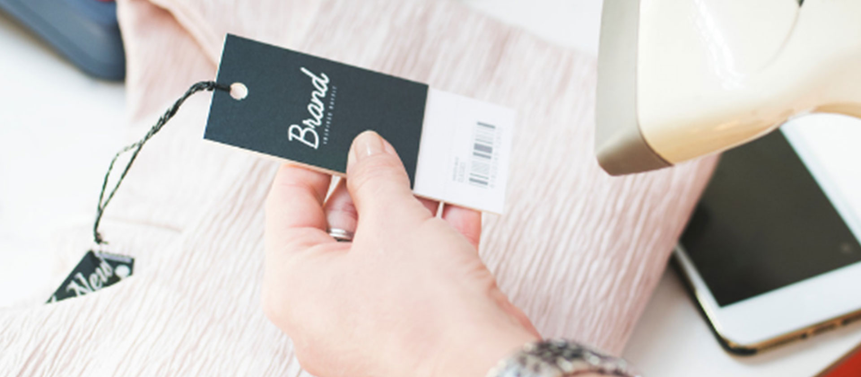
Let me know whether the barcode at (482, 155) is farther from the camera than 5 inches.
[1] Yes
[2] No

[1]

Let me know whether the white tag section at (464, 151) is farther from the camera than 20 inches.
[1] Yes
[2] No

[2]

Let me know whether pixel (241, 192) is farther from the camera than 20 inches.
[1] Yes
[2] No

[2]

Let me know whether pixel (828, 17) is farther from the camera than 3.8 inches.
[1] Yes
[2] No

[1]

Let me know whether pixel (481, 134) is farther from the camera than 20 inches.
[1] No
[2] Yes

[1]

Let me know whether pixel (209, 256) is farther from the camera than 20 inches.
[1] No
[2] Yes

[1]

